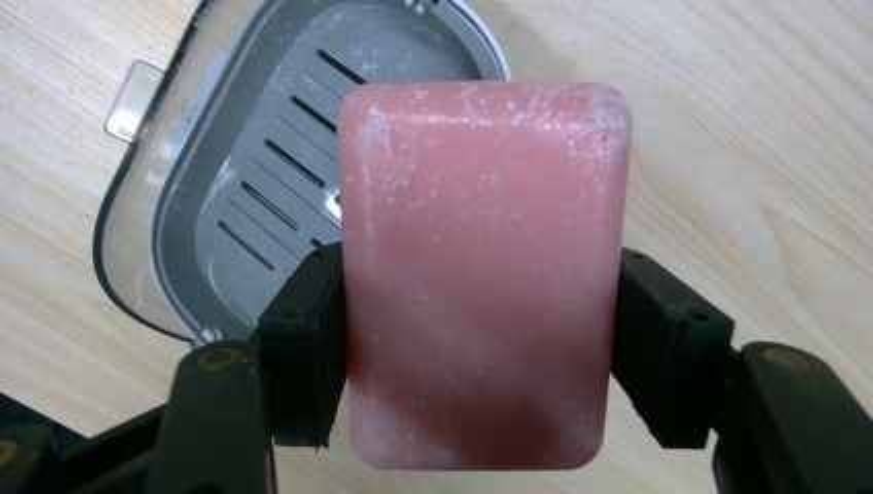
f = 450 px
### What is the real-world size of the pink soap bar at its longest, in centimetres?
7.0 cm.

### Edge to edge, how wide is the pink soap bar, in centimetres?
Looks like 4.8 cm.

